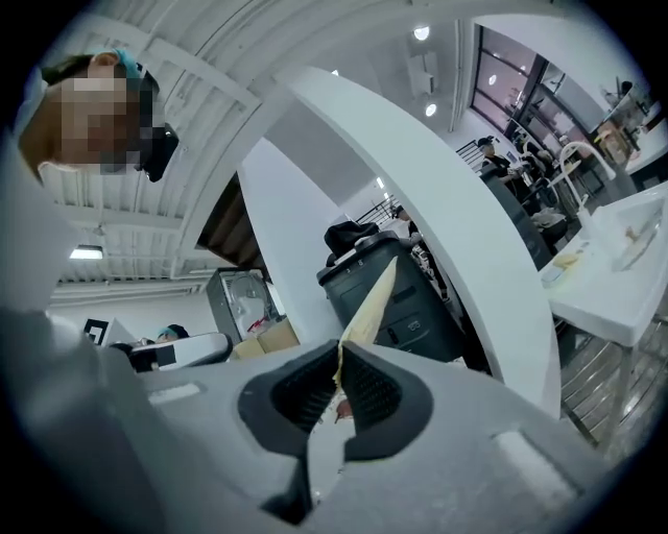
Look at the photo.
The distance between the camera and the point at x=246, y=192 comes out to 3.8 feet.
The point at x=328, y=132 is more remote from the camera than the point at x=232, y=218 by 6.3 feet.
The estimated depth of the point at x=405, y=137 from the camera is 1.3 feet.
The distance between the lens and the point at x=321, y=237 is 6.0 feet.
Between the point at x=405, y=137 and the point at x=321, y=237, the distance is 4.9 feet.
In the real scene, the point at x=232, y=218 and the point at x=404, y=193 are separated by 7.0 feet, point to point.
